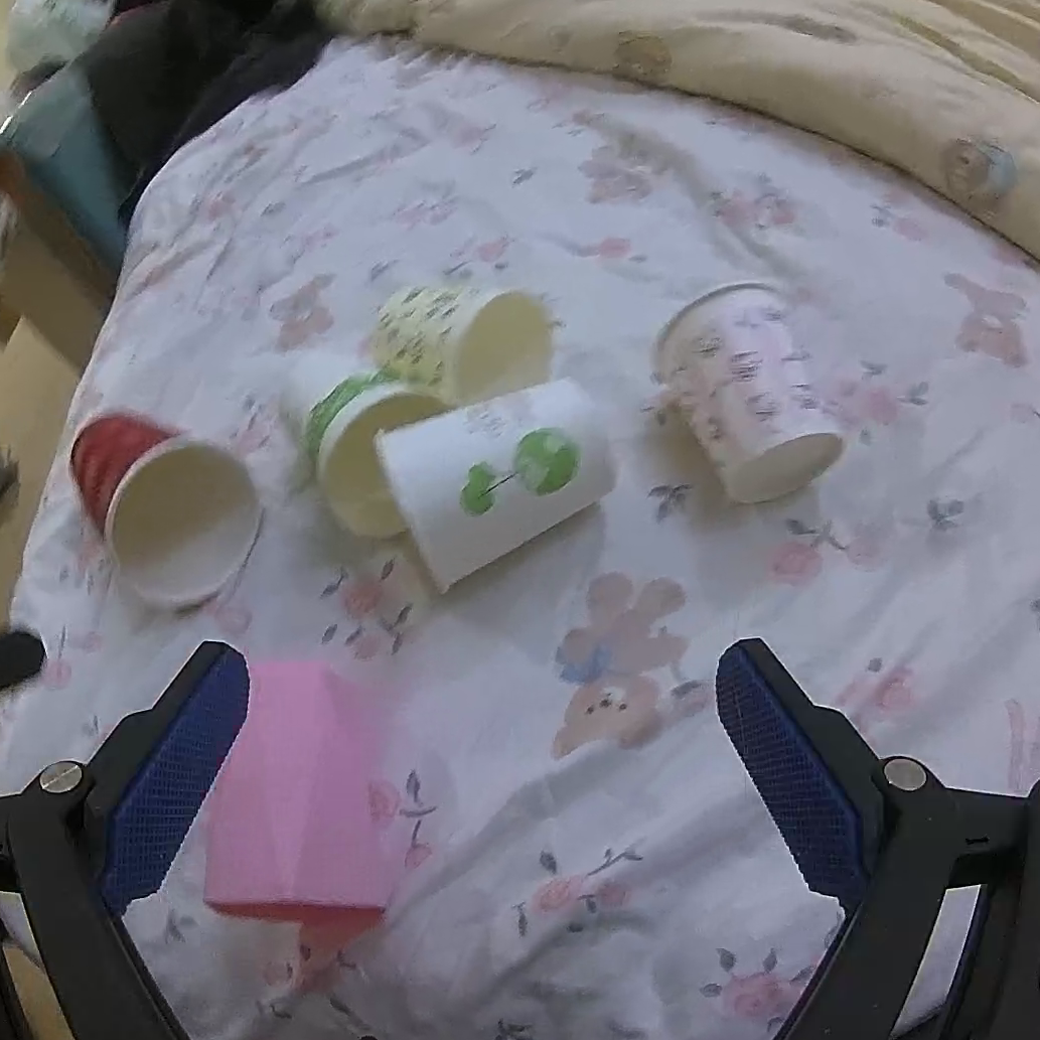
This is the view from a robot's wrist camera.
Input: Tell me how wide the tree-print cup near x=486, y=476 is. Report lengths in millimeters. Roughly is fine. Return JSON.
Output: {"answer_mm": 57}
Input: Could you tell me how long the tree-print cup near x=486, y=476 is in the real world (millimeters)? Roughly is fine. Return JSON.
Output: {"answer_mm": 82}
Input: Depth of the pink cartoon cup near x=727, y=358 from the viewer (millimeters)? Roughly is fine. Return JSON.
Output: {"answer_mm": 225}
Input: In this picture, how far from the camera is the floral sheet near x=532, y=690 (millimeters)? Roughly is fine. Return JSON.
Output: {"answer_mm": 234}
Input: how far is the pink cartoon cup near x=727, y=358 from the floral sheet near x=532, y=690 in real life
Report lengths in millimeters. Roughly is fine. Return JSON.
Output: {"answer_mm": 150}
